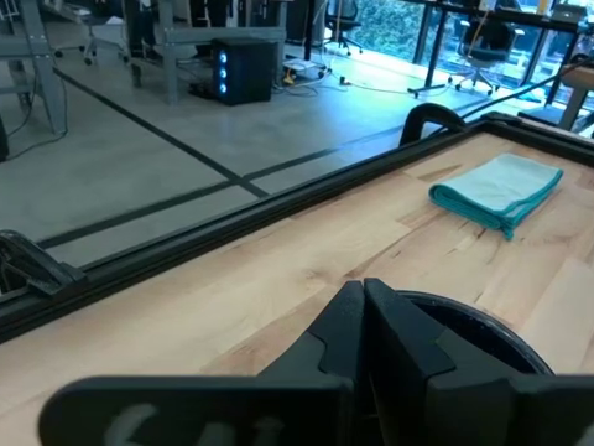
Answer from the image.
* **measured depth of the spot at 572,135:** 0.7 m
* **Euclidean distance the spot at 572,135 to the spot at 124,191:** 1.9 m
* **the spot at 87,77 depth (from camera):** 3.7 m
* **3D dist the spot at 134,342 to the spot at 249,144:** 2.5 m
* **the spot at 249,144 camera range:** 2.7 m
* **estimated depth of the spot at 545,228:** 0.4 m
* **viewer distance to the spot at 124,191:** 2.0 m
